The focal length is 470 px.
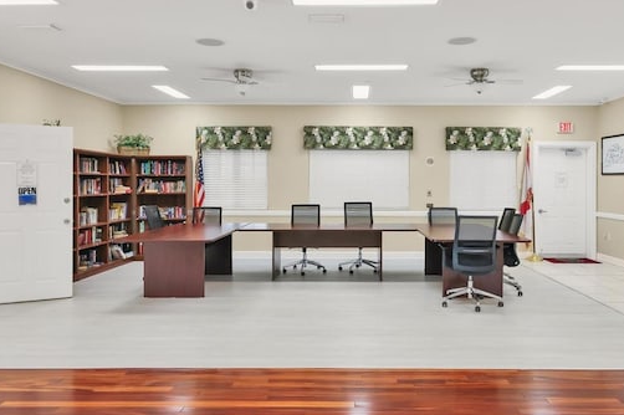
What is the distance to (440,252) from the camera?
7.01 m

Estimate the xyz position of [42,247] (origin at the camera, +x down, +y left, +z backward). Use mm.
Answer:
(473, 3181, -5797)

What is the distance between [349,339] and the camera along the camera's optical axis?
4.15 meters

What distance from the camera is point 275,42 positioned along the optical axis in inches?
202

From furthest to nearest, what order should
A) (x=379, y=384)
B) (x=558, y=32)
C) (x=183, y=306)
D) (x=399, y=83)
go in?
(x=399, y=83)
(x=183, y=306)
(x=558, y=32)
(x=379, y=384)

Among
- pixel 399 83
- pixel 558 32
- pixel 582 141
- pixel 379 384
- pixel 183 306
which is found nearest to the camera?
pixel 379 384

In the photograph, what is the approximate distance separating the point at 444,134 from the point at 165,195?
5.36 meters

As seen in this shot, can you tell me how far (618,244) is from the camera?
7.79m

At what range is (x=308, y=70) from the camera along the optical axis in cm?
637

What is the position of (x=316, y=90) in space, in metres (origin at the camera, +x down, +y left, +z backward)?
(-1.96, -0.08, -7.70)

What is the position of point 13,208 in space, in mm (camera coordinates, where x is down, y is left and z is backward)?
(0, 3438, -5647)

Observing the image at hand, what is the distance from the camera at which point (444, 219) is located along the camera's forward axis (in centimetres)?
719

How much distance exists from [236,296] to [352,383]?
286cm

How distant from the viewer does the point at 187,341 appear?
4.20 m

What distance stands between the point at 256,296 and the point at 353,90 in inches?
148

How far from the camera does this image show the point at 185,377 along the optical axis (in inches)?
135

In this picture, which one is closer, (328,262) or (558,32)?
(558,32)

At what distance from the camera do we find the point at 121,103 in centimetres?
909

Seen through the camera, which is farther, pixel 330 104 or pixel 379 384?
pixel 330 104

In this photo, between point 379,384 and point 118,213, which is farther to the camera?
point 118,213

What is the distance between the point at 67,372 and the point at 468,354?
3.04 meters

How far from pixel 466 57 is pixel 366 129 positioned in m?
3.26

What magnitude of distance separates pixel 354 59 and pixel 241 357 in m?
3.80
